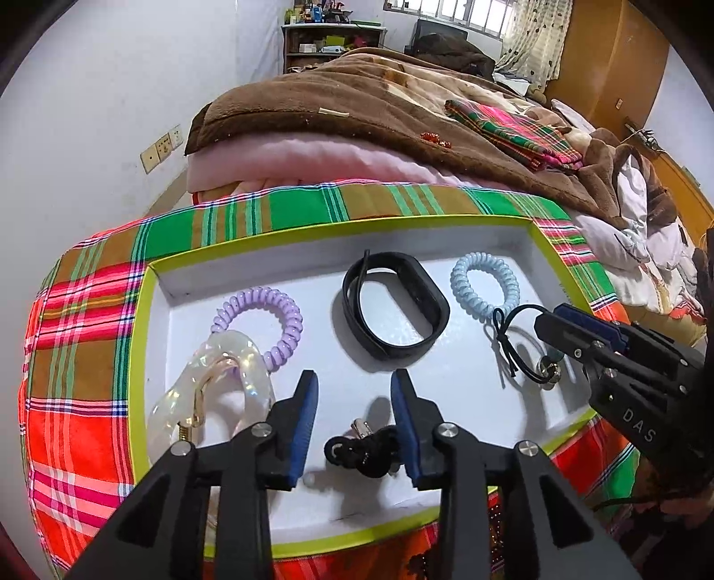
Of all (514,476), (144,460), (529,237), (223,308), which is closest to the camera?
(514,476)

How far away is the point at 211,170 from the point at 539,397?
448mm

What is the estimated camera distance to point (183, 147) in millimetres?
868

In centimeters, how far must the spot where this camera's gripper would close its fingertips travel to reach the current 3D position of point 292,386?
3.1

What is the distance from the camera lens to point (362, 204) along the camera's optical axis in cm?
20.8

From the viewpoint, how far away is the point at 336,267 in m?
0.173

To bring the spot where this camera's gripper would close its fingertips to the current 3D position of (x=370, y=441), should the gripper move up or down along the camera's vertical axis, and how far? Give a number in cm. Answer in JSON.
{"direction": "down", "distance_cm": 1.8}

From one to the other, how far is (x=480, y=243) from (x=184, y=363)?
0.714ft

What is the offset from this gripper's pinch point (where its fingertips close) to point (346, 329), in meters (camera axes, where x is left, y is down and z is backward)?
(0.004, -0.022, -0.023)

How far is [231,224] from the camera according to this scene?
0.619 feet

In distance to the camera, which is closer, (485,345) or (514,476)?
(514,476)

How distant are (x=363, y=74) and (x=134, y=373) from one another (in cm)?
67.4

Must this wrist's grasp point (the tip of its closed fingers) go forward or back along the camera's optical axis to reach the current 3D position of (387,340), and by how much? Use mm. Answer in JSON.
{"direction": "forward", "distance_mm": 22}

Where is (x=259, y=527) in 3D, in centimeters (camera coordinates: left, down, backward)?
(2.0, 4.6, -4.1)

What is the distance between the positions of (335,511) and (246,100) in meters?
0.455

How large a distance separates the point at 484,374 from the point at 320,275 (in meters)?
0.117

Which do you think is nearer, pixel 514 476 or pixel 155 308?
pixel 514 476

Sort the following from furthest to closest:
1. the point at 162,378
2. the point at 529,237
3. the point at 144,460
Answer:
the point at 529,237 > the point at 162,378 > the point at 144,460

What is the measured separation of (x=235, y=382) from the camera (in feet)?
0.430

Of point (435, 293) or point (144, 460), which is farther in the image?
point (435, 293)

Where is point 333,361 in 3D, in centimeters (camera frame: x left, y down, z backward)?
(1.0, 2.9, -14.3)

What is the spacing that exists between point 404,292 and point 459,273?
42 mm

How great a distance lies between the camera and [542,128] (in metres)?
0.565

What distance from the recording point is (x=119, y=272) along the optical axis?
15.7 centimetres

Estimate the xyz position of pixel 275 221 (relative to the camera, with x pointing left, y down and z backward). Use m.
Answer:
(0.058, -0.064, -0.192)

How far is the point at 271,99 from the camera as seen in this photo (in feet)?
0.952

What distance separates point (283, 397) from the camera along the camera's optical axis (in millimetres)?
130
